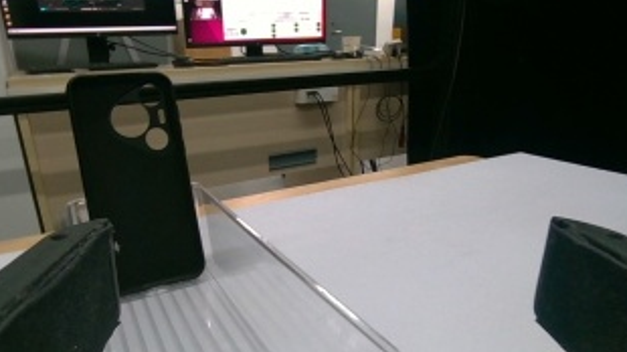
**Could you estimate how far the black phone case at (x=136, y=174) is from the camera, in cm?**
33.6 centimeters

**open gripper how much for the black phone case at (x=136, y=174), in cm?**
7.6 centimeters

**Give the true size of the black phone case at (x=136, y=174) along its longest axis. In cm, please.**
16.1 centimeters

